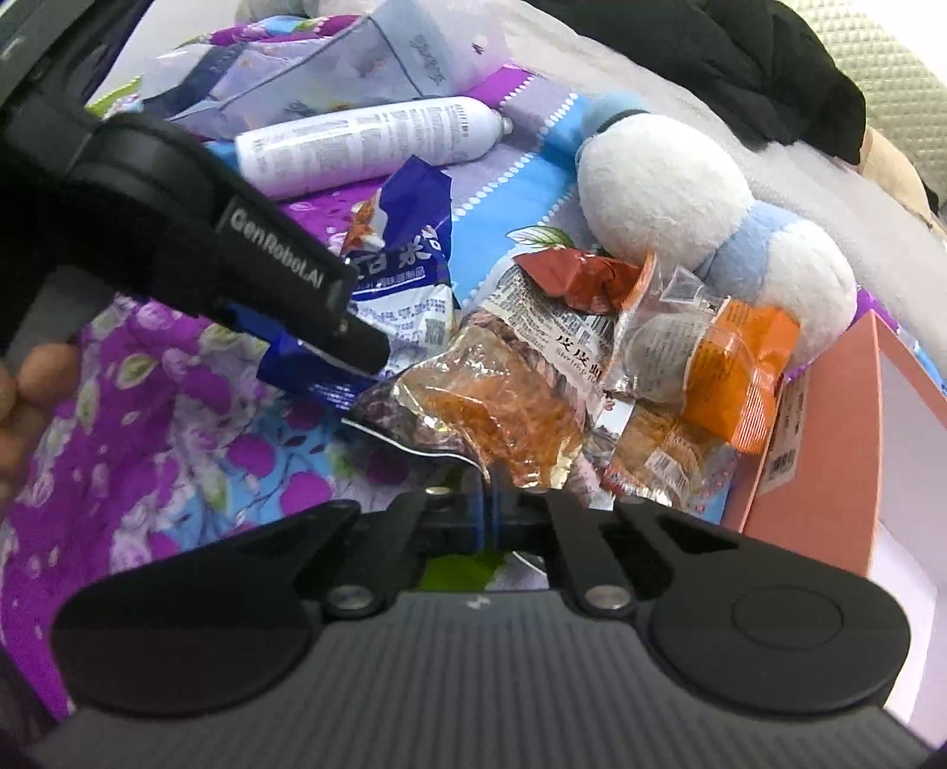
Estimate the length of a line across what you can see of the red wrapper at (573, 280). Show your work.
Real size ~ 3.5 cm
Edge pixels: (567, 307), (581, 250)
Size in the image = sqrt((581 - 567)**2 + (307 - 250)**2) = 59 px
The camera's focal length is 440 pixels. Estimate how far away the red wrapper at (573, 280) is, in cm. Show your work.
Distance from the camera = focal length * real size / size in the image = 440 * 3.5 / 59 = 26.1 cm
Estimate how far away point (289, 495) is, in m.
0.184
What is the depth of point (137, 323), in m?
0.197
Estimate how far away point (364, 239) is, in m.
0.207
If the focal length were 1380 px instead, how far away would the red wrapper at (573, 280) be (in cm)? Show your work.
Distance from the camera = focal length * real size / size in the image = 1380 * 3.5 / 59 = 81.9 cm
